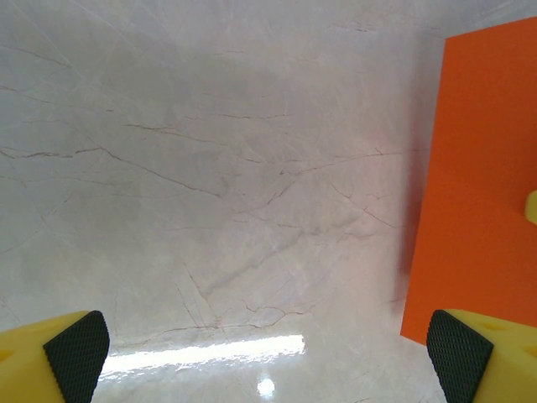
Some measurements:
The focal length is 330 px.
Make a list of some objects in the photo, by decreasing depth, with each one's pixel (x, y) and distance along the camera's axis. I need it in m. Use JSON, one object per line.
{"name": "orange box", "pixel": [476, 247], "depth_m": 0.186}
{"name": "yellow object", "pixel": [531, 203], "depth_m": 0.164}

